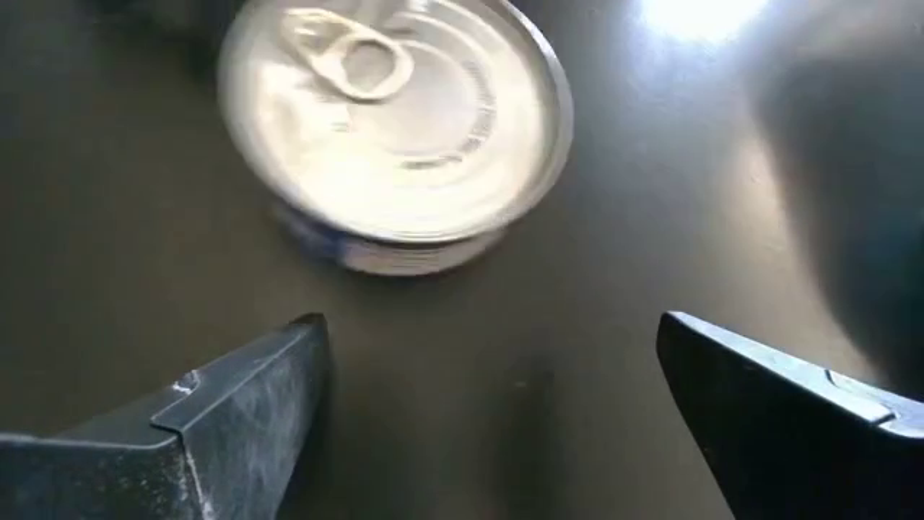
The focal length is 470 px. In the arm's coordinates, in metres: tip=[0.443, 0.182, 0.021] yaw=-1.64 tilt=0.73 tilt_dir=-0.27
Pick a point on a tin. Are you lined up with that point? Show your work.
Tin: at (396, 100)
Where the gripper would land, going straight down: (478, 359)
Offset right in the picture ≈ -0.029 m
Offset up in the picture ≈ 0.058 m
Picture right, in the arm's axes = (cos(yaw), sin(yaw)) = (cos(-1.64), sin(-1.64)) = (-0.069, -0.998)
Picture up, in the arm's axes = (-sin(yaw), cos(yaw)) = (0.998, -0.069)
Move = offset right · picture right + offset up · picture up = -0.029 · (-0.069, -0.998) + 0.058 · (0.998, -0.069) = (0.060, 0.025) m
Goal = tip + move = (0.443, 0.182) + (0.060, 0.025) = (0.503, 0.207) m
Distance to move = √(0.060² + 0.025²) = 0.065 m
Lined up (within 0.02 m)? 0.065 ≥ 0.02, so no
